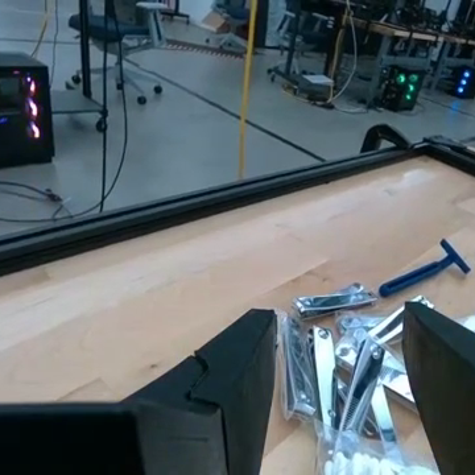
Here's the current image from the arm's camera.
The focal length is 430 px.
(1) How far is the blue thin-handled stick at pixel (426, 269) laterally from where the fingertips are, in centimetres?
Solution: 10.8 right
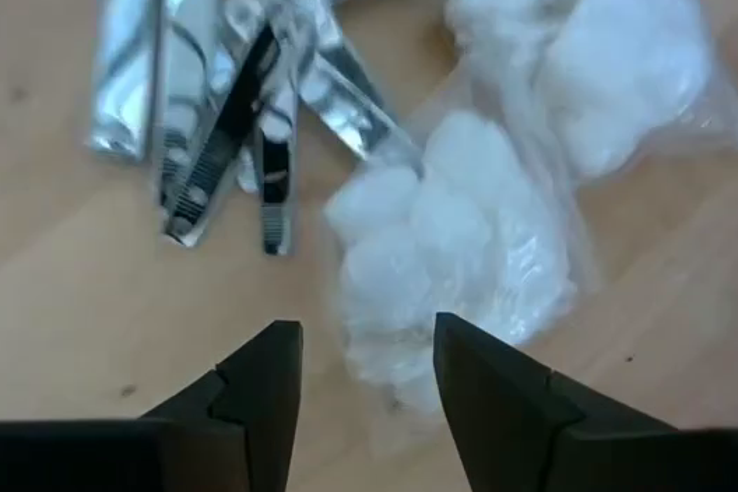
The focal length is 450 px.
(2) How far is the foil sachets at pixel (222, 106) laterally from where the fingertips are, in centimetres?
Solution: 4.2 left
